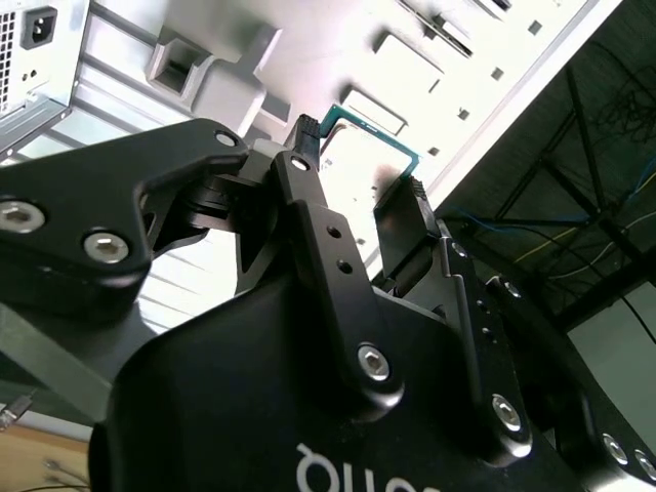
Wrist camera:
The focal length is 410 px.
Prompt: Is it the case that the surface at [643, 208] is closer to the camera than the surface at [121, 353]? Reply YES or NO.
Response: NO

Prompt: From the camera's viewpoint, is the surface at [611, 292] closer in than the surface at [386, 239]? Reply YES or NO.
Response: NO

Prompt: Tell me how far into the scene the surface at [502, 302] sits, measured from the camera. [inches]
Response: About 4.8 inches

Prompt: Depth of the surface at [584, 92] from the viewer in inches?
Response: About 45.8 inches

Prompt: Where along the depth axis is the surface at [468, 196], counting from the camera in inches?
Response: About 53.1 inches

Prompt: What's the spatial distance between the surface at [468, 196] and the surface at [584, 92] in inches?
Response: About 17.1 inches

